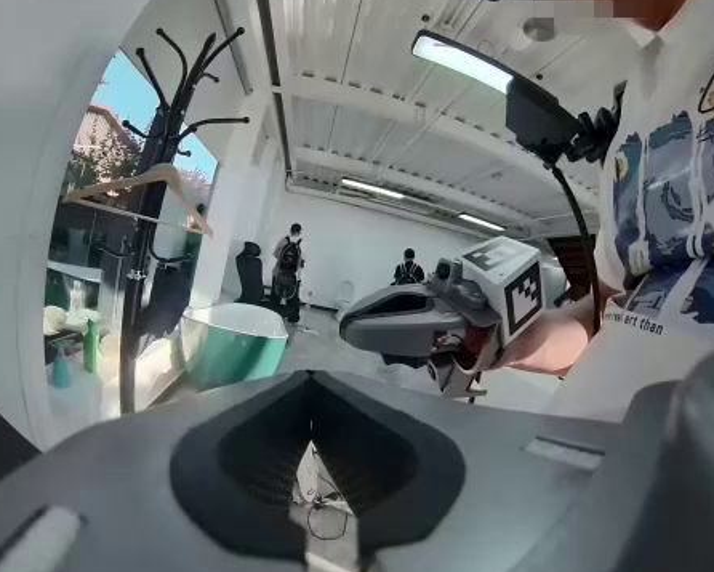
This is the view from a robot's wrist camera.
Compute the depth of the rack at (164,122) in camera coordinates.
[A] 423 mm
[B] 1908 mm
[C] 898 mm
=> [A]
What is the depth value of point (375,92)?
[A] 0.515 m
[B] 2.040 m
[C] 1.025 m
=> [B]
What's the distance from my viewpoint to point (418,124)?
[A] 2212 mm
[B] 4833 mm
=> [A]
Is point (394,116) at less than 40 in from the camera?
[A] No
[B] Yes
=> [A]
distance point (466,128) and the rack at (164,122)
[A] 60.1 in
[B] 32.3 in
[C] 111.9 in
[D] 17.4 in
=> [C]
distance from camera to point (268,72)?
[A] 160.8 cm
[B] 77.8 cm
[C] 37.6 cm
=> [A]
